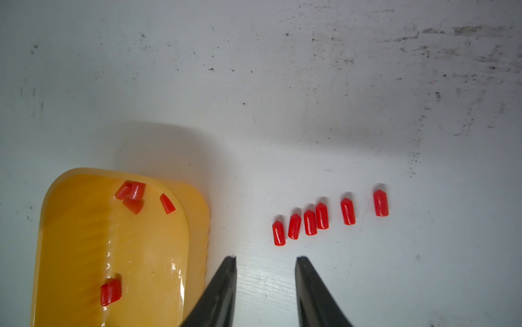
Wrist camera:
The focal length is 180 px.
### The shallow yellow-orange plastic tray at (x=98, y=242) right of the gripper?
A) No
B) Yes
A)

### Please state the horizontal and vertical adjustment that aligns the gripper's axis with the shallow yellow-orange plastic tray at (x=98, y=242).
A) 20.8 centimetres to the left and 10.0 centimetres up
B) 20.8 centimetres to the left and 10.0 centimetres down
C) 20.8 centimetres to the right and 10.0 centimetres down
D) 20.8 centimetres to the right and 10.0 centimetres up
B)

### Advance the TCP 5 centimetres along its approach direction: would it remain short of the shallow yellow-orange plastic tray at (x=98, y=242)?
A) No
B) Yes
B)

